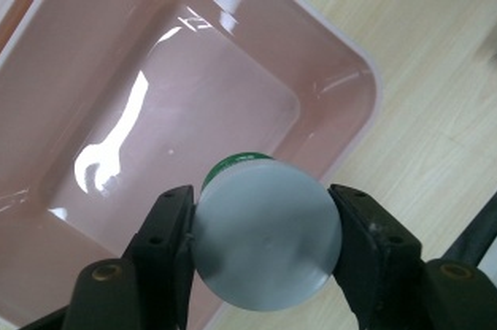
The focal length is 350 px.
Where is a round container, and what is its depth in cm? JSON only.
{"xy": [267, 219], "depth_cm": 9.0}
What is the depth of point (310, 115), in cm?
28.1
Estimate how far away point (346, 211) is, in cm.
9.0
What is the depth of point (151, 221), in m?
0.084
